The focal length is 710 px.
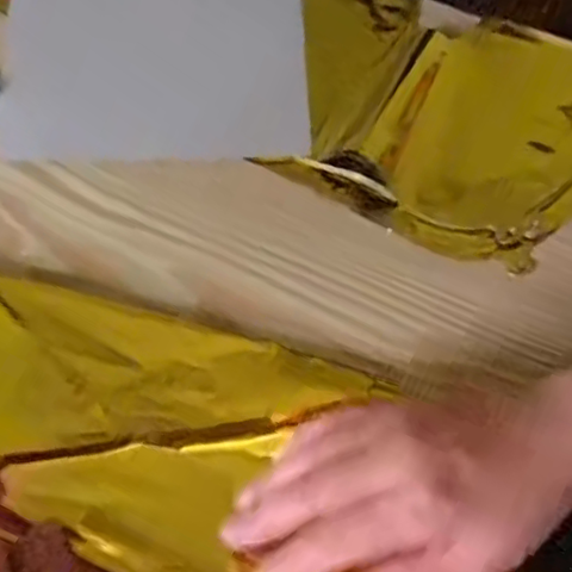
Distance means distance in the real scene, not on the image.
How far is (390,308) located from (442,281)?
36mm

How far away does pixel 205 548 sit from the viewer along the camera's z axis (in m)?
0.321

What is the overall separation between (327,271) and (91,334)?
0.135 m

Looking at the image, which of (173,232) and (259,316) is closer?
(259,316)

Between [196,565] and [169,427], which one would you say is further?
[169,427]

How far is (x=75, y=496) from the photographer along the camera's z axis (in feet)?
1.092

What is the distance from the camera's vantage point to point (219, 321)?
0.387 metres

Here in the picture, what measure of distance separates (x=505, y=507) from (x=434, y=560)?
0.114ft

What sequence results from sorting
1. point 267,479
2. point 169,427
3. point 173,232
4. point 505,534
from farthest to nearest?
point 173,232 > point 169,427 > point 267,479 > point 505,534

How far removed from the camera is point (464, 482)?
0.865 ft

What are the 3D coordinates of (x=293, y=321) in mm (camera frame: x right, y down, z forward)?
(4, 20, 387)

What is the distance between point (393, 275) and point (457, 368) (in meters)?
0.067

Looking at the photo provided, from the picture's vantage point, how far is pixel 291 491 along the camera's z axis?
0.292 metres

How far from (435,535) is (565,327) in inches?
6.77

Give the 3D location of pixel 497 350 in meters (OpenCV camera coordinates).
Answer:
(0.115, 0.036, 0.379)

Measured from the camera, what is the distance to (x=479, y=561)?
0.861 feet

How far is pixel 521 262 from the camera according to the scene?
1.333 ft

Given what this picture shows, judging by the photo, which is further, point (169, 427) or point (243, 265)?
point (243, 265)

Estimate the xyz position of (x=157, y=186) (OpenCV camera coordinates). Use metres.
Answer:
(-0.078, -0.059, 0.444)

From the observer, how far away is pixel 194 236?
0.424 metres

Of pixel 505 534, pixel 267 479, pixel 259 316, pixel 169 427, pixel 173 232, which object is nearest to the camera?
pixel 505 534

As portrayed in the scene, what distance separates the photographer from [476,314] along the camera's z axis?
39.3 centimetres

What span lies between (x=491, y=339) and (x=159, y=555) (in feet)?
0.683
